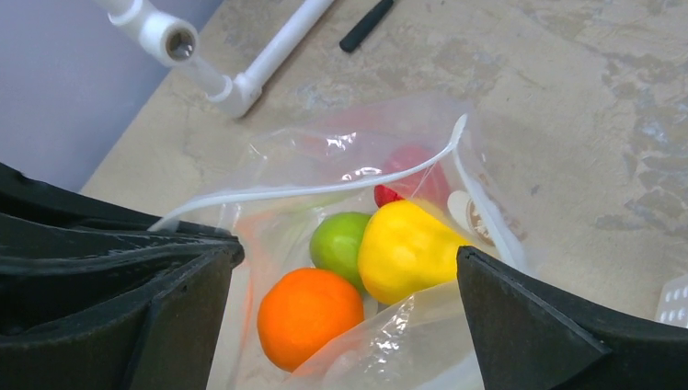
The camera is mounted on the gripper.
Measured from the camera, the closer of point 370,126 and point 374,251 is point 374,251.
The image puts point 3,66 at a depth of 416 mm.
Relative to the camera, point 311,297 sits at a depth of 273 mm.
